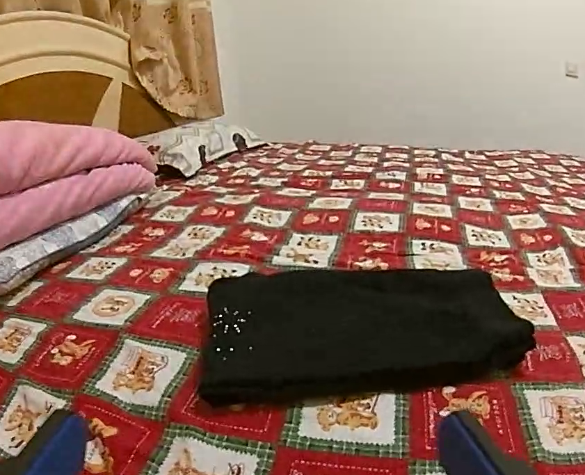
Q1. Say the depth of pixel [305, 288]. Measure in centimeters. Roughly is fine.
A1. 43 cm from the camera.

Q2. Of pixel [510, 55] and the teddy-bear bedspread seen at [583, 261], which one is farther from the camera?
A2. Probably pixel [510, 55].

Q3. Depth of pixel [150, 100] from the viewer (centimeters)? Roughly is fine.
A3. 152 cm.

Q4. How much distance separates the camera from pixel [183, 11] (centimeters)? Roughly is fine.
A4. Pixel [183, 11] sits about 162 cm away.

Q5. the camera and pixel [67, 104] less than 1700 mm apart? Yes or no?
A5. yes

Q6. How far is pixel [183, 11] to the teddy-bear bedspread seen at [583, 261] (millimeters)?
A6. About 1731 mm, straight-line.

